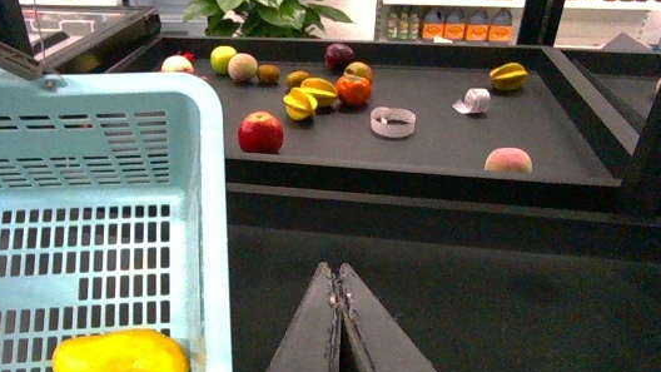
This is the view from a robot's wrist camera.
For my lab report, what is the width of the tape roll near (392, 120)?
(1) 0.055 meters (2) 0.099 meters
2
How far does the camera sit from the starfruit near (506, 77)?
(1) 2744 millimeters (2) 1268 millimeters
2
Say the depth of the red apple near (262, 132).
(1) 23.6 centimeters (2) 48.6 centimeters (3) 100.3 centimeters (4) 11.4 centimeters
3
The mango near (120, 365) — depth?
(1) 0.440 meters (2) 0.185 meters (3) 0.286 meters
1
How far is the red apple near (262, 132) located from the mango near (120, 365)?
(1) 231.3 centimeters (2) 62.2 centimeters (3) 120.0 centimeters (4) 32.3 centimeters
2
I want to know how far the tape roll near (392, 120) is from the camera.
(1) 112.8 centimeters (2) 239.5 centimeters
1
